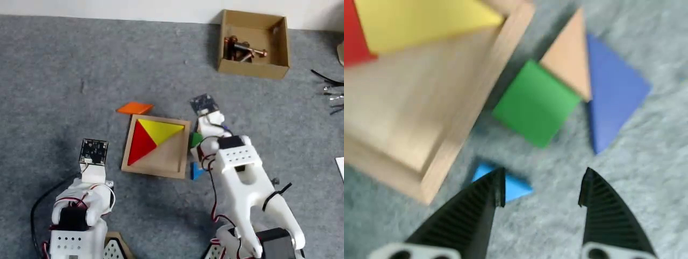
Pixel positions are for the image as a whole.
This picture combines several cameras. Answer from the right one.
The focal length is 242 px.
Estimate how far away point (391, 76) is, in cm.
13.6
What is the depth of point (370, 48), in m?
0.125
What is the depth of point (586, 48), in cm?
12.9
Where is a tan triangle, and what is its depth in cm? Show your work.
Location: (569, 54)
Edge pixels: (542, 58), (587, 54)
Apparent size = sqrt((587 - 542)^2 + (58 - 54)^2) = 45 px
Real size ≈ 2.4 cm
Distance = focal length * real size / apparent size = 242 * 2.4 / 45 = 12.9 cm
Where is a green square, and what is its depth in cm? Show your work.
Location: (534, 103)
Edge pixels: (509, 85), (562, 125)
Apparent size = sqrt((562 - 509)^2 + (125 - 85)^2) = 66 px
Real size ≈ 3.6 cm
Distance = focal length * real size / apparent size = 242 * 3.6 / 66 = 13.2 cm
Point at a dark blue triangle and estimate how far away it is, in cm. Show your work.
Location: (613, 92)
Edge pixels: (591, 93), (648, 92)
Apparent size = sqrt((648 - 591)^2 + (93 - 92)^2) = 57 px
Real size ≈ 3.2 cm
Distance = focal length * real size / apparent size = 242 * 3.2 / 57 = 13.6 cm
